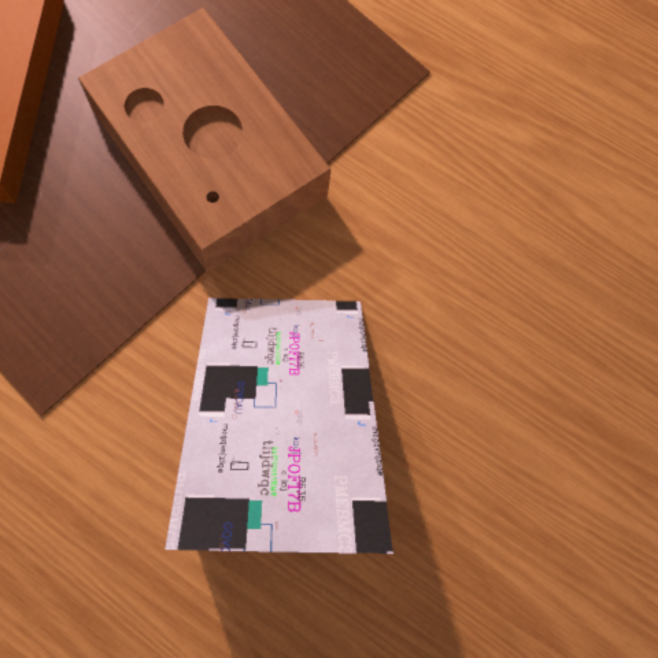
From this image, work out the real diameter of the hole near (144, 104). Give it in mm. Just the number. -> 20
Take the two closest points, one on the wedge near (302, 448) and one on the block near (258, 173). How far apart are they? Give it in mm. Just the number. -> 13
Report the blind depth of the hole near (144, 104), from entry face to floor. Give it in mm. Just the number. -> 5
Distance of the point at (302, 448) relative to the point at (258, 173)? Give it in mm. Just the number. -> 143
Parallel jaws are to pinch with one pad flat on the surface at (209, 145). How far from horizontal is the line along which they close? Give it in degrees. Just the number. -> 90
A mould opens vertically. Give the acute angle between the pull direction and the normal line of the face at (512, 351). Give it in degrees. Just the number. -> 0
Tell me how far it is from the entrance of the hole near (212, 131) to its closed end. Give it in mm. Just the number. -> 6
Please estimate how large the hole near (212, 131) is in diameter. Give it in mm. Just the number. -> 30
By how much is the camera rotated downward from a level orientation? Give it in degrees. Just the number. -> 74
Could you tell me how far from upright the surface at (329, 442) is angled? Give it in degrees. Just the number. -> 52
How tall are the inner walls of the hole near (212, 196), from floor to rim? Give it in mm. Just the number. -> 8
